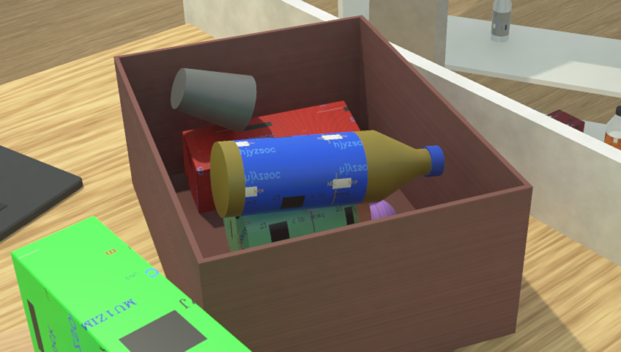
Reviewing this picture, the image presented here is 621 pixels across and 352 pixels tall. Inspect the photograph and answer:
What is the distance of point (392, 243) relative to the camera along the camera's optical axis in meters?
0.822

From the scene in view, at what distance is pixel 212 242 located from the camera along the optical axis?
106.6cm

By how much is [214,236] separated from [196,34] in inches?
21.84

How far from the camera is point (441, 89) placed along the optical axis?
1.144 meters

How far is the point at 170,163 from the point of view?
1173mm

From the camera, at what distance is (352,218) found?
37.15 inches

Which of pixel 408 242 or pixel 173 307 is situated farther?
pixel 408 242

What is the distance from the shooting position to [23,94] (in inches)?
54.36

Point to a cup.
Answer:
(215, 97)

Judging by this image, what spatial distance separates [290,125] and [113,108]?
333mm

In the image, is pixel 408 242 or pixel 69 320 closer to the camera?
pixel 69 320

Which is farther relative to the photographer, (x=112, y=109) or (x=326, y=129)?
(x=112, y=109)

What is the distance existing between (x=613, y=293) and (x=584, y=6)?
2.288 m

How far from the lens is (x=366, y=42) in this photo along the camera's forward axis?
1.152 meters

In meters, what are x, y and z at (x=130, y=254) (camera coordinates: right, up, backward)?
(-0.110, -0.048, -0.589)

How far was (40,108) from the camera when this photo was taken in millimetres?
1345

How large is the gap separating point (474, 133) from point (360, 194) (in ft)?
0.417

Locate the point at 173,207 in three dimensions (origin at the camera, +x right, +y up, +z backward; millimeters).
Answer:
(-119, -27, -840)
